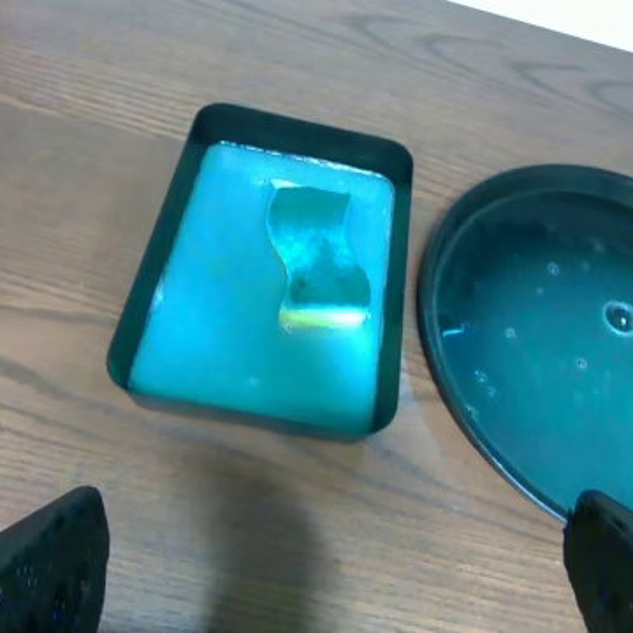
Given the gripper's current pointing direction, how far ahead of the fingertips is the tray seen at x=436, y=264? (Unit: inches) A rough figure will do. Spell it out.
fifteen inches

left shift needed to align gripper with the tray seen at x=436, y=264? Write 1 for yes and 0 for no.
0

